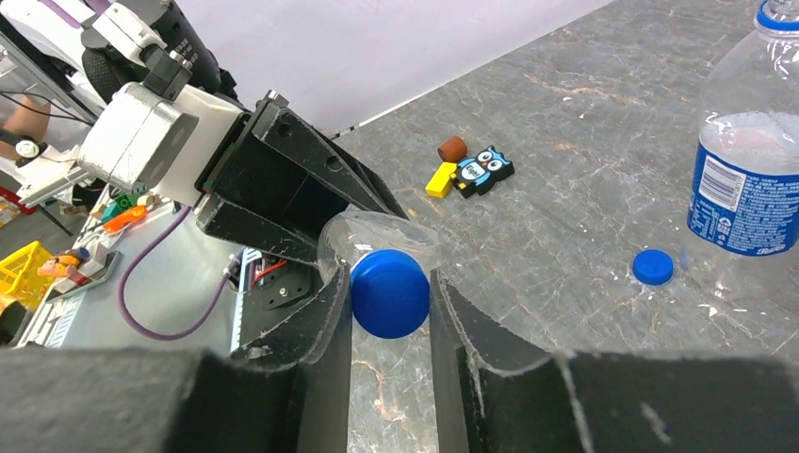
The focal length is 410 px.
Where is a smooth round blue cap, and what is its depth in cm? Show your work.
Position in the image: (389, 292)
Endpoints: (390, 249), (390, 338)
Apparent size = 338 − 249 = 89 px
Real size ≈ 3.1 cm
Distance = focal length × real size ÷ apparent size = 410 × 3.1 ÷ 89 = 14.3 cm
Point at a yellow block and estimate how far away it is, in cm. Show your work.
Position in the image: (439, 184)
Endpoints: (432, 196), (454, 163)
Apparent size = √((454 − 432)² + (196 − 163)²) = 40 px
Real size ≈ 5.3 cm
Distance = focal length × real size ÷ apparent size = 410 × 5.3 ÷ 40 = 54.3 cm
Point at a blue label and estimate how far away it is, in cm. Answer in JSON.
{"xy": [744, 202], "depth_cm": 24.1}
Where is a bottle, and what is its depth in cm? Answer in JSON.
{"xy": [739, 238], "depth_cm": 26.2}
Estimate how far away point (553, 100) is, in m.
0.56
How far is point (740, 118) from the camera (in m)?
0.22
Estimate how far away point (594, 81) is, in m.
0.55
